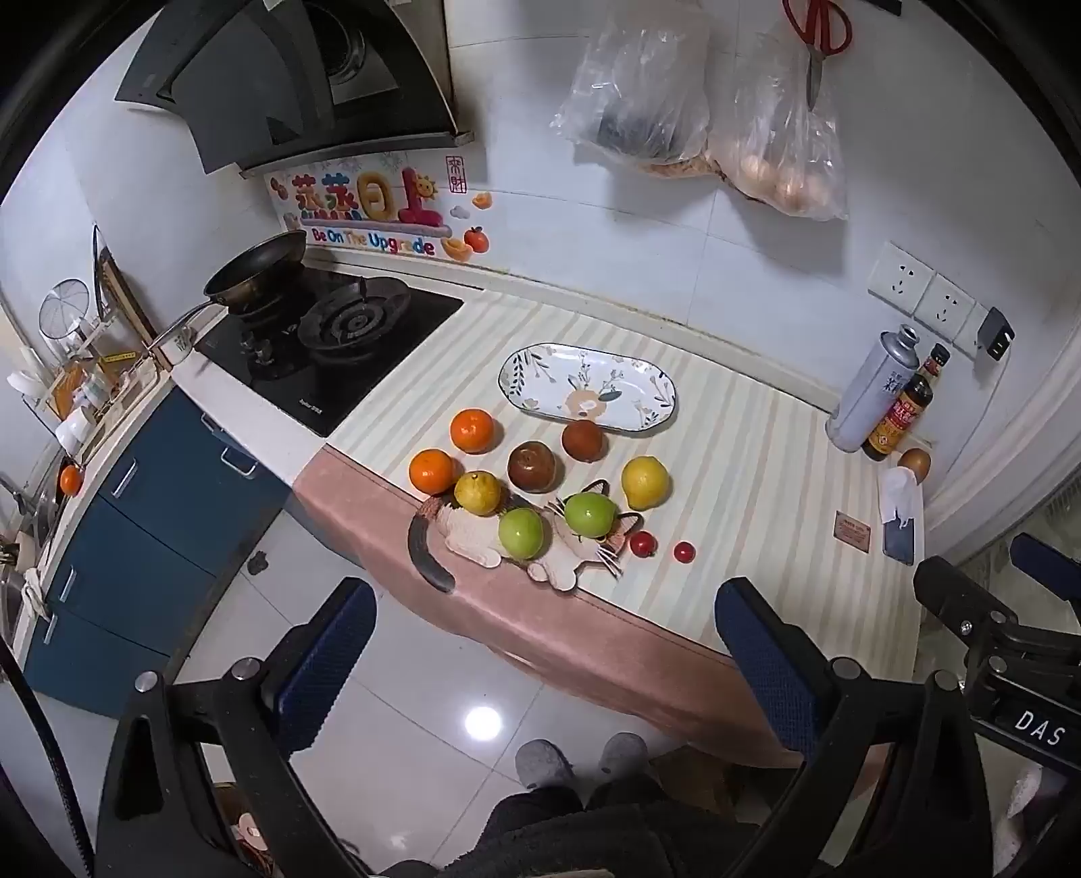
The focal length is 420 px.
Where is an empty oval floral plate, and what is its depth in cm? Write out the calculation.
Position in the image: (586, 388)
Endpoints: (500, 368), (679, 407)
Size in pixels = sqrt((679 - 500)^2 + (407 - 368)^2) = 183 px
True size: about 28.5 cm
Depth = focal length * true size / size in pixels = 420 * 28.5 / 183 = 65.4 cm
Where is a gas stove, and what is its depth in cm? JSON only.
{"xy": [323, 344], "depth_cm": 71.3}
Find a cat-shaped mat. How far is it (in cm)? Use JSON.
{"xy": [541, 548], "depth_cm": 50.6}
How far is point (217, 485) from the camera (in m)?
1.044
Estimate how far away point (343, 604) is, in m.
0.094
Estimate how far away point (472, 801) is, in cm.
86.5
